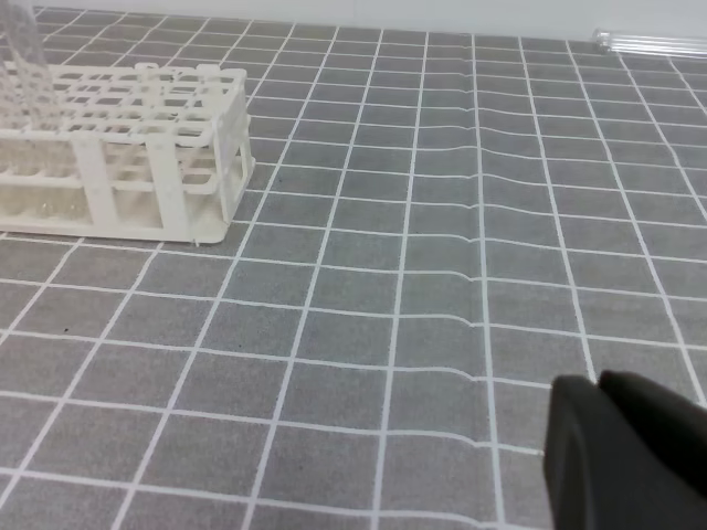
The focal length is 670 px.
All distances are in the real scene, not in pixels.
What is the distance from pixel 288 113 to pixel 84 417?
336 mm

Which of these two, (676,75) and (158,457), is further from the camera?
(676,75)

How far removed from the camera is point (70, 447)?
28.2 centimetres

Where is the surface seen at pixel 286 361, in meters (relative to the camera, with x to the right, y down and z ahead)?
(-0.026, 0.037, 0.323)

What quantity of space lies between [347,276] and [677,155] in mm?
291

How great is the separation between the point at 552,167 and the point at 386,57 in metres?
0.250

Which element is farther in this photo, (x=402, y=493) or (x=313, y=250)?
(x=313, y=250)

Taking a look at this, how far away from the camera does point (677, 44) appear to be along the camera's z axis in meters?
0.688

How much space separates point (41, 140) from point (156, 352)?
141mm

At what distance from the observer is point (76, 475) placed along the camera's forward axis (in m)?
0.271

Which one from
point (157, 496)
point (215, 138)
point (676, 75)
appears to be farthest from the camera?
point (676, 75)

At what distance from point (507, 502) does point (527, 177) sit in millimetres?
272

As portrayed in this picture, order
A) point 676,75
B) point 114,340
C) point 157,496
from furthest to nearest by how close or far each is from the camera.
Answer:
1. point 676,75
2. point 114,340
3. point 157,496

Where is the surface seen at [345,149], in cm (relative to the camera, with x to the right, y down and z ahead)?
(0.3, -10.1, 50.5)

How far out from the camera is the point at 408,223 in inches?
16.64

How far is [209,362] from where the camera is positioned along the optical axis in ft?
1.057

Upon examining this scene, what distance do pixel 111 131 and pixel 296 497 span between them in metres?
0.233

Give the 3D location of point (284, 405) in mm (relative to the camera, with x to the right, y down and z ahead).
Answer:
(-25, 55, 301)

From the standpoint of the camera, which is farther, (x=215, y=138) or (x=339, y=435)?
(x=215, y=138)

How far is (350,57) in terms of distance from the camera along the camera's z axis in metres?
0.662

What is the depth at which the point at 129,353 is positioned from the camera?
0.326 metres

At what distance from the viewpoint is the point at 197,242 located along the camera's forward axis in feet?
1.309

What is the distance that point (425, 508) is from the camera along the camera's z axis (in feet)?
0.854
